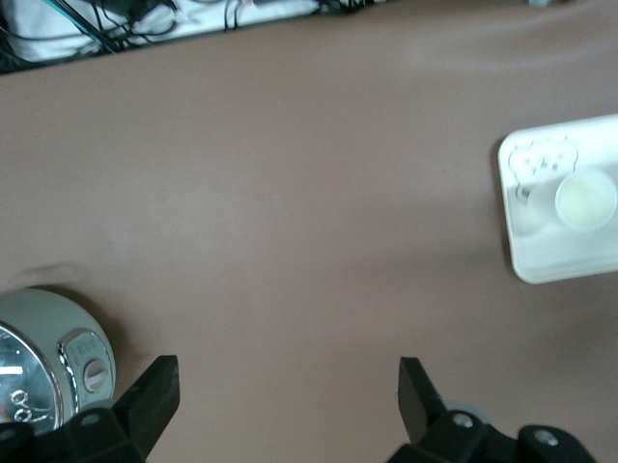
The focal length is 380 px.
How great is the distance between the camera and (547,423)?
56.8 centimetres

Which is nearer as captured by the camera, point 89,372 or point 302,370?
point 89,372

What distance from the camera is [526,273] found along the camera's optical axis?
0.55m

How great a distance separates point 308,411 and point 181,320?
239 millimetres

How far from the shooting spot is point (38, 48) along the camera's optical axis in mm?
556

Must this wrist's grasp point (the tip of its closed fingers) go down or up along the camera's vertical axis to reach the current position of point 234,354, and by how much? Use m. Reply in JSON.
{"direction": "down", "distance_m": 0.118}

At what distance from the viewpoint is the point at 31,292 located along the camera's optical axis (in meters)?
0.52

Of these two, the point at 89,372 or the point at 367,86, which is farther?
the point at 367,86

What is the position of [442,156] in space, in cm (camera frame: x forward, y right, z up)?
(55.0, 19.3, 11.7)

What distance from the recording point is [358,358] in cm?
56.6

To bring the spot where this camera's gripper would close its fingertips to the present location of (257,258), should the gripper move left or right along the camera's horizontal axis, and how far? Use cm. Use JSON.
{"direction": "left", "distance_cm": 7.1}

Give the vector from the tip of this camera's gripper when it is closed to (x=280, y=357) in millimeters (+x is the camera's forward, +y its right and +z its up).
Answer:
(403, -37, -122)

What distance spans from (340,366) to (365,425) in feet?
0.34

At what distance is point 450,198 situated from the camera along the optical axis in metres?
0.55

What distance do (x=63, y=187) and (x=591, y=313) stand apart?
818mm

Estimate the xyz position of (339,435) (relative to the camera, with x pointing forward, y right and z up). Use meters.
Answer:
(0.572, 0.042, -0.308)

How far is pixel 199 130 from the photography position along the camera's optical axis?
0.55m

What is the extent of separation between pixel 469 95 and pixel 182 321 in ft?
1.78

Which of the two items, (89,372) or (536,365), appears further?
(536,365)

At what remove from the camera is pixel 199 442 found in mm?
575

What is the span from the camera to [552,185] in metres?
0.48

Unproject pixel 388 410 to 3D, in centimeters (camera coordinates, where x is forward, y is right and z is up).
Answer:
(57.0, 11.7, -26.8)

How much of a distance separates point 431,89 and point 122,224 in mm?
500

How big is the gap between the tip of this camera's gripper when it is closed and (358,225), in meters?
0.41

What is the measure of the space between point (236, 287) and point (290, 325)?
0.325ft
